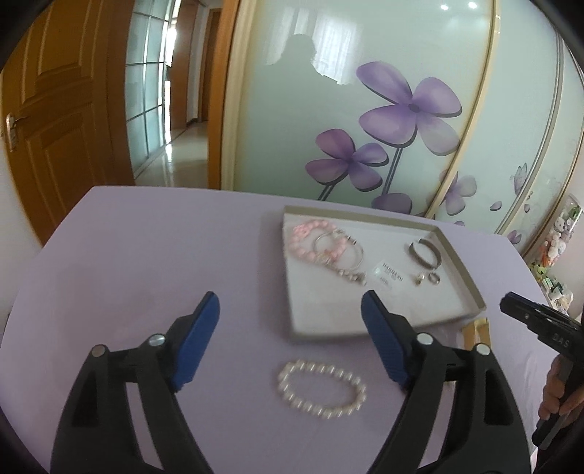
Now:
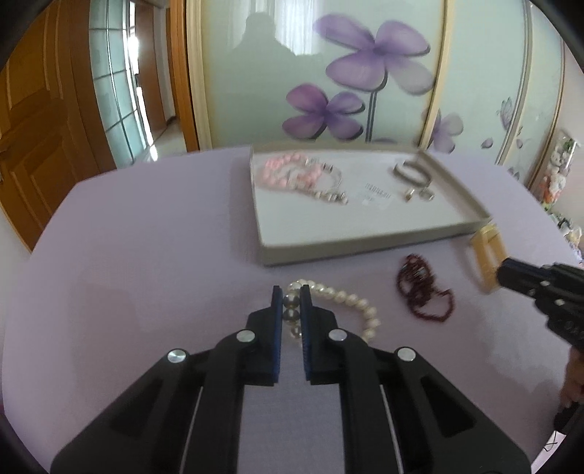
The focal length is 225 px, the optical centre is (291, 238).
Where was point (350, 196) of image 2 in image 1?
[369, 276]
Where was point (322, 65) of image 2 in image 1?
[356, 110]
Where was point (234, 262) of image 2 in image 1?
[263, 333]
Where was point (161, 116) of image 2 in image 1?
[183, 115]
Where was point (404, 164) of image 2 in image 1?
[419, 242]
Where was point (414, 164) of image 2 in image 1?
[428, 242]
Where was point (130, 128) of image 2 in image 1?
[151, 122]
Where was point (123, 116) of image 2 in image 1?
[147, 108]
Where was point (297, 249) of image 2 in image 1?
[322, 335]
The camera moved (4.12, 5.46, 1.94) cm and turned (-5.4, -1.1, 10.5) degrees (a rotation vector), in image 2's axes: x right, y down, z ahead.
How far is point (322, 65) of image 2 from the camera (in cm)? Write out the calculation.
Same point in image 1: (356, 110)
Lens distortion: too large to triangulate
Depth: about 51.2 cm
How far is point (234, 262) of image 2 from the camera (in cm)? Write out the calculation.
Same point in image 1: (263, 333)
Lens distortion: too large to triangulate
Depth: about 18.9 cm
